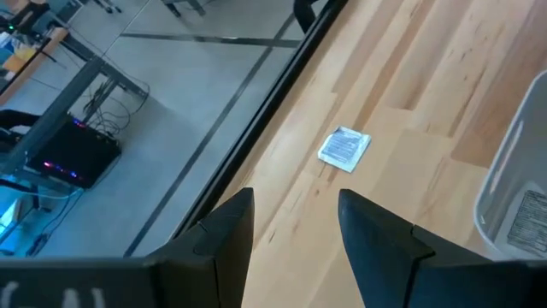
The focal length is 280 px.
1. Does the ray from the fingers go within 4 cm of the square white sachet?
no
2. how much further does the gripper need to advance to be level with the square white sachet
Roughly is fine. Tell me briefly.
Estimated 22 cm.
